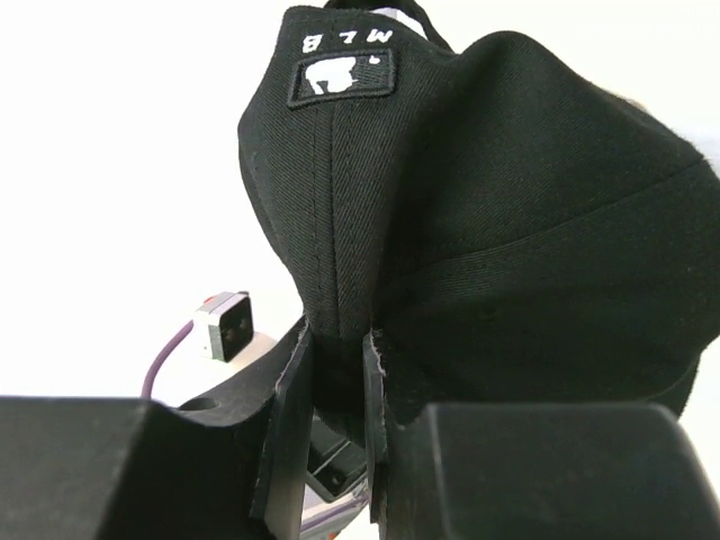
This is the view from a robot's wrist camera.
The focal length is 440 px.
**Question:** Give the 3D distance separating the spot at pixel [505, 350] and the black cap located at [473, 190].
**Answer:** ~53 mm

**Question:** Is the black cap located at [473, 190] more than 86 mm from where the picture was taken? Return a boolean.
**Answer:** true

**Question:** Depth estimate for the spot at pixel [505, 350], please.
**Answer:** ~143 mm

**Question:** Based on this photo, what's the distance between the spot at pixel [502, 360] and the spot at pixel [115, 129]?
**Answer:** ~624 mm

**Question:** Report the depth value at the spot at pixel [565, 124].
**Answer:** ~132 mm

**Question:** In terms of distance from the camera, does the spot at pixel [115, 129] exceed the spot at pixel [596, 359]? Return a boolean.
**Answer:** true

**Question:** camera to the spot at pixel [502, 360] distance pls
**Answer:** ~144 mm

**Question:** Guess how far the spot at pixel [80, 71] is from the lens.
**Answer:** ~555 mm

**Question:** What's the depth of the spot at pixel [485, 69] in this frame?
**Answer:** ~131 mm

